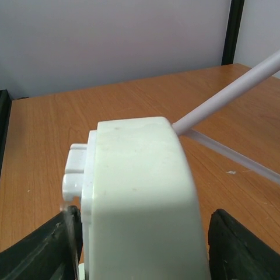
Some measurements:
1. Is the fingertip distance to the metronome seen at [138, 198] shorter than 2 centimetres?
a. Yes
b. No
b.
